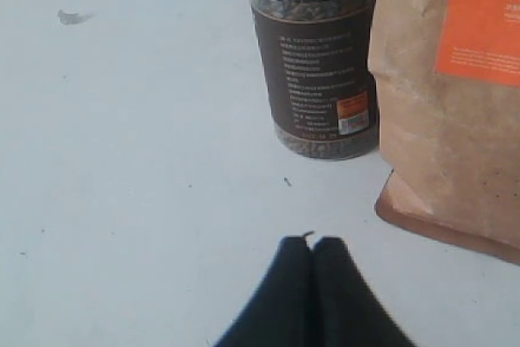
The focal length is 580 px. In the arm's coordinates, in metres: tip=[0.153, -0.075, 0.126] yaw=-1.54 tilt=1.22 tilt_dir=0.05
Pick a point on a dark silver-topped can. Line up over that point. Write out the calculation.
Dark silver-topped can: at (314, 31)
Going straight down, the gripper lands: below the image
Error right in the image ≈ 0.001 m
Error up in the image ≈ 0.164 m
Image right, in the arm's axes = (cos(yaw), sin(yaw)) = (cos(-1.54), sin(-1.54)) = (0.031, -1.000)
Image up, in the arm's axes = (-sin(yaw), cos(yaw)) = (1.000, 0.031)
Move = error right × image right + error up × image up = 0.001 × (0.031, -1.000) + 0.164 × (1.000, 0.031) = (0.164, 0.004) m
New position = tip + move = (0.153, -0.075) + (0.164, 0.004) = (0.317, -0.071) m
Length of the move = √(0.164² + 0.004²) = 0.164 m
Lined up before moving (within 0.02 m)? 0.164 ≥ 0.02, so no
